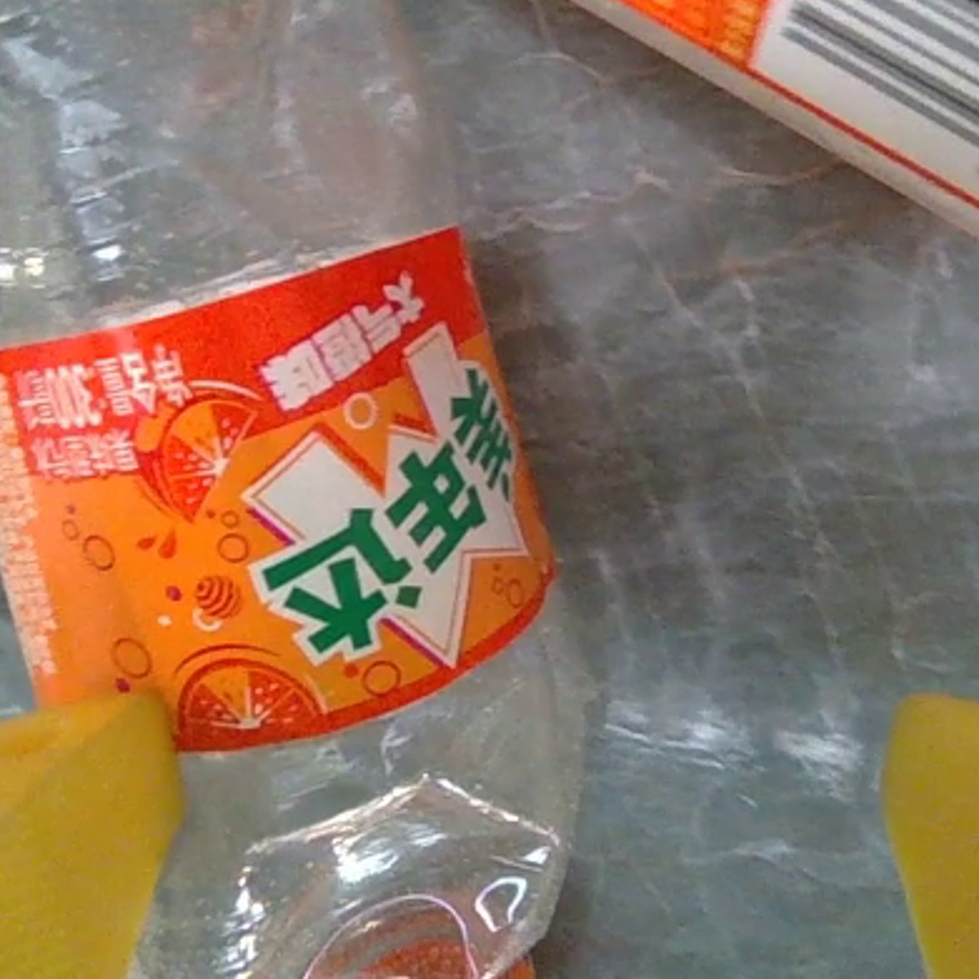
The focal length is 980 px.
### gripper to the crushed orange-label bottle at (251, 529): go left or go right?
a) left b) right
a) left

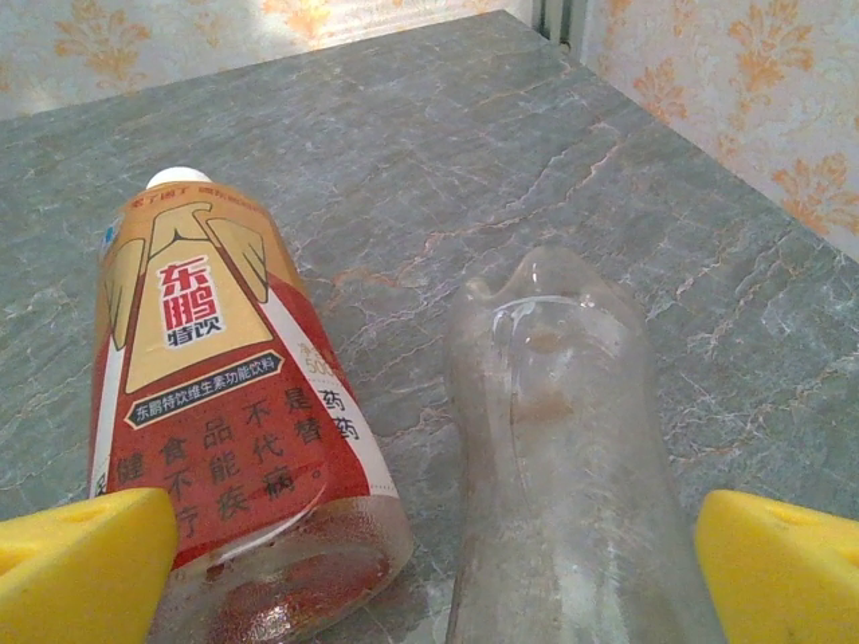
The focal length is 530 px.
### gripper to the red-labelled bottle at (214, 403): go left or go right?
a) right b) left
b) left

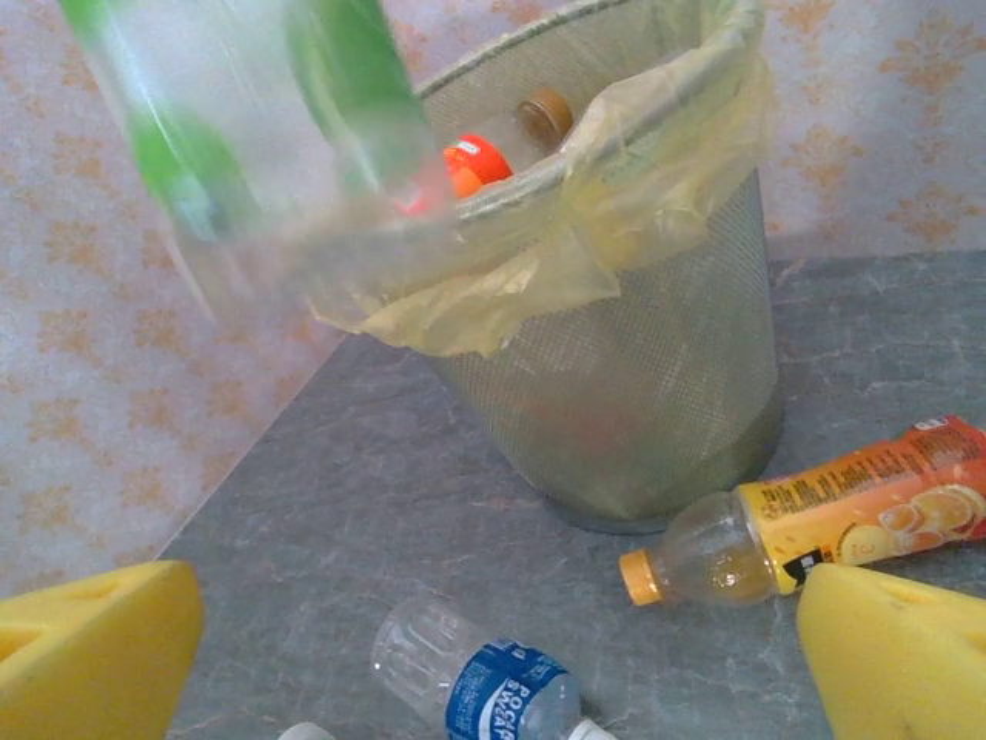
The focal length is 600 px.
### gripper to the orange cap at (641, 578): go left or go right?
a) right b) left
a) right

